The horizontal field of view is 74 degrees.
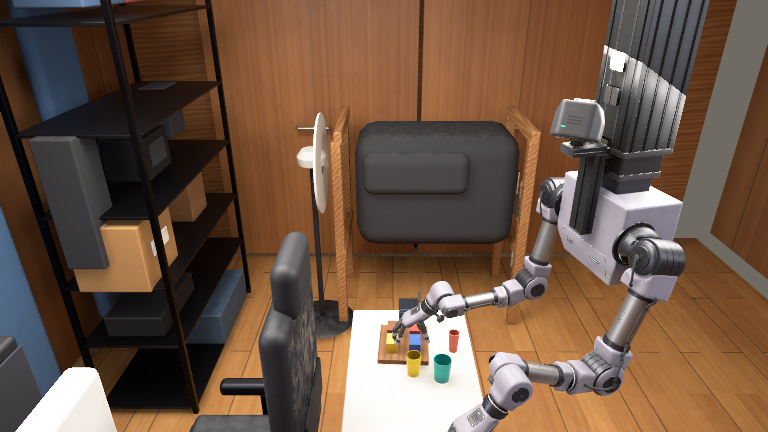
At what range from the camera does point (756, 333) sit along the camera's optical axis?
11.121 ft

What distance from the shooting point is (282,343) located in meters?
1.30

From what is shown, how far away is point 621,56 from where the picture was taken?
1.25 meters

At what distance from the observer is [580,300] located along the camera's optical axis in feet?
12.27

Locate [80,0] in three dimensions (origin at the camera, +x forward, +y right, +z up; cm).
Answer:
(197.3, -117.8, 83.7)

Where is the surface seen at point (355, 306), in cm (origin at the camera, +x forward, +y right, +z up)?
(368.4, -20.7, -65.6)

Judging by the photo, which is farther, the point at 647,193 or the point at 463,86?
the point at 463,86

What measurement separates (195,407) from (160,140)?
1455mm

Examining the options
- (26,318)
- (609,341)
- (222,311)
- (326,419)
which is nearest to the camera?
(609,341)

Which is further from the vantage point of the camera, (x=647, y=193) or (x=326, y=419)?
(x=326, y=419)

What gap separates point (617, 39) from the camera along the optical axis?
1.27m

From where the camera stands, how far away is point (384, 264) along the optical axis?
4.21 meters

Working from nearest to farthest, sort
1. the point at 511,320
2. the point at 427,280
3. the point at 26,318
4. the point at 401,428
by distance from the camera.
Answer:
the point at 401,428
the point at 26,318
the point at 511,320
the point at 427,280

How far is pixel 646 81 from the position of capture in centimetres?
122.5

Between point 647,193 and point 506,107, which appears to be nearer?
point 647,193

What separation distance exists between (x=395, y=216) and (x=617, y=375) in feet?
6.55

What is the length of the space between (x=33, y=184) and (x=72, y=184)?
0.22m

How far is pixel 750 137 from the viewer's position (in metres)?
4.17

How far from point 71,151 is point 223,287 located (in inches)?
60.14

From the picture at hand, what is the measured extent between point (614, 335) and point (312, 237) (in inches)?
123.35

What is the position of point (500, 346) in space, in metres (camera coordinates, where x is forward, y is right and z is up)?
(3.283, 0.753, -0.843)

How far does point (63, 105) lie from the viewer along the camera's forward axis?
2656mm

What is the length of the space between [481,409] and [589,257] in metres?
0.56
